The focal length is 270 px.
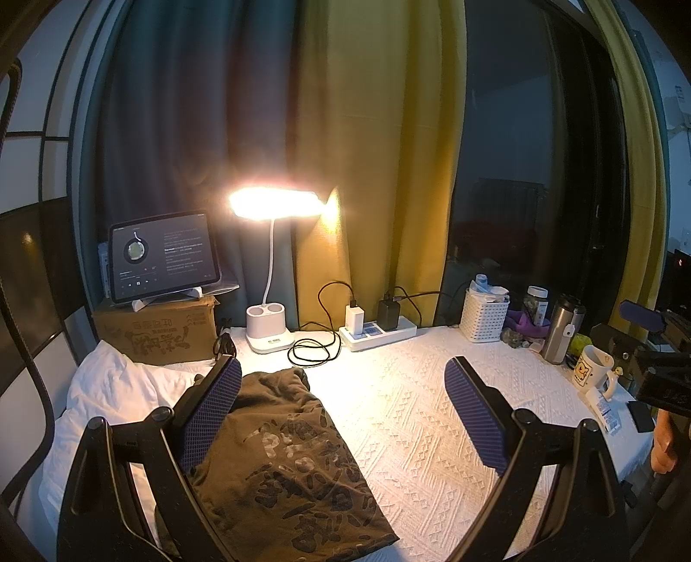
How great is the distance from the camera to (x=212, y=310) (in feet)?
1.54

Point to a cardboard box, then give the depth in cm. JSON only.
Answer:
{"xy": [160, 333], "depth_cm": 42.3}

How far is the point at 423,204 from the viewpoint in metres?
0.54

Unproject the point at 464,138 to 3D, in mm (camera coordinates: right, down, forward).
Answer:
(313, -380, 554)

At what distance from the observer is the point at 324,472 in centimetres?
26.7

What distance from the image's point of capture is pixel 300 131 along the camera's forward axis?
430 mm

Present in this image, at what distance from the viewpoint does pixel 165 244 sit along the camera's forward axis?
0.45 meters

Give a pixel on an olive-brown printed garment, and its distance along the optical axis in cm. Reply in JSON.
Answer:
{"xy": [298, 458], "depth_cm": 28.4}

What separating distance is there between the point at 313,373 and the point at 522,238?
0.76 meters

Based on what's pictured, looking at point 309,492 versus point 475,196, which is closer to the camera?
point 309,492

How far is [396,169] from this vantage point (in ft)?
1.73

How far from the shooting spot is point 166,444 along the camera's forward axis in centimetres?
5.1

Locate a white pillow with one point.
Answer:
(112, 389)

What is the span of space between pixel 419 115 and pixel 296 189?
30.1 centimetres

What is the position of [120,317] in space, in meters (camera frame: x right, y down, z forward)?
(-0.423, 0.059, 0.370)

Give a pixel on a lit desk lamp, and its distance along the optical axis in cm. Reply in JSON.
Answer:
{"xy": [272, 208], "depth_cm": 45.2}

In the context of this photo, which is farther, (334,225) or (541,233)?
(541,233)

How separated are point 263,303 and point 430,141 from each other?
51.3 centimetres

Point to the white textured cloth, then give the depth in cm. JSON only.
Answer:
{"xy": [410, 415], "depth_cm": 40.6}

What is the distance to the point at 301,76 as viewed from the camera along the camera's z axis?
1.267 ft

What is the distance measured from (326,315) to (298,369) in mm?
219

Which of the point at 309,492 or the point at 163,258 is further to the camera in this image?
the point at 163,258
